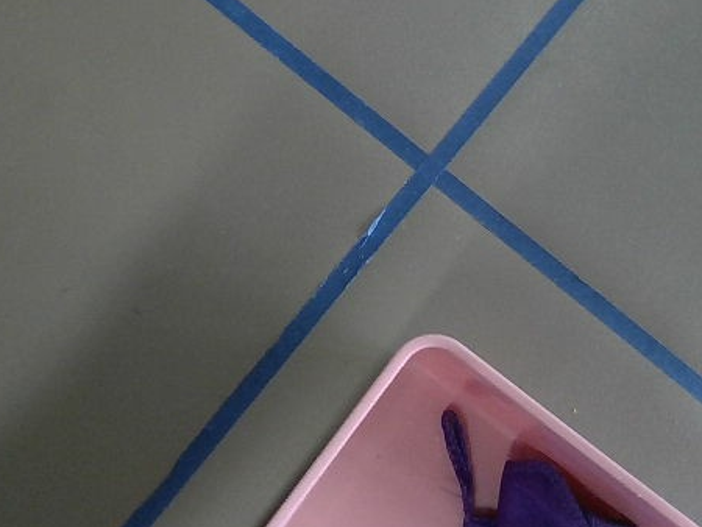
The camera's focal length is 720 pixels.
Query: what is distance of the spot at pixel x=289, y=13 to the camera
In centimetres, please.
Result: Approx. 35.4 centimetres.
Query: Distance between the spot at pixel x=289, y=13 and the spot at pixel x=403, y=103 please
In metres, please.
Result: Approx. 0.070 metres.
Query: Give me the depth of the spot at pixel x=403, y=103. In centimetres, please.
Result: Approx. 35.1 centimetres.
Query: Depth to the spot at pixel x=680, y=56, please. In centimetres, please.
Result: Approx. 35.5 centimetres.
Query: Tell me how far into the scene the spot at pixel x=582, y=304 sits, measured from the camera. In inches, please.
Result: Approx. 13.5 inches.
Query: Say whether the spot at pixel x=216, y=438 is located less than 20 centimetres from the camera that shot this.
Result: No.
